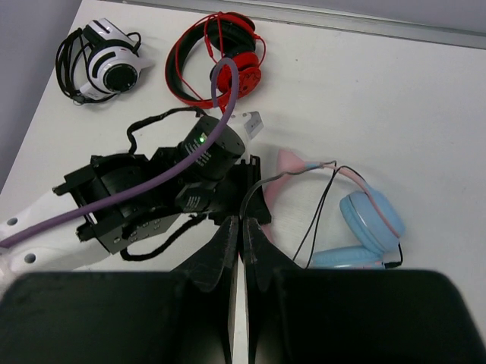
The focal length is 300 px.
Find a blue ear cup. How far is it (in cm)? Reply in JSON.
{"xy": [353, 257], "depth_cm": 40.3}
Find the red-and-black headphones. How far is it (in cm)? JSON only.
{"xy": [228, 30], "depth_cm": 49.6}
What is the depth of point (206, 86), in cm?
57.9
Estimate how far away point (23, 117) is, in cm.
68.5
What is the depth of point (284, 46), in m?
0.559
